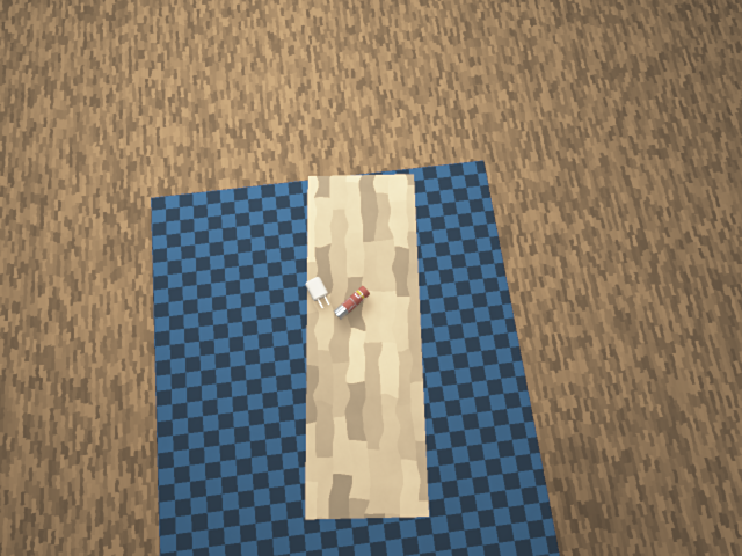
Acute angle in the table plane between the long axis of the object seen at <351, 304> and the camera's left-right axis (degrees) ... 42
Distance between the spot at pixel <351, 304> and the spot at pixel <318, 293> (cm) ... 6
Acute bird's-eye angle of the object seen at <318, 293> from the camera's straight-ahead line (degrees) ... 28
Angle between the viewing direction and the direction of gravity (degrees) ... 15
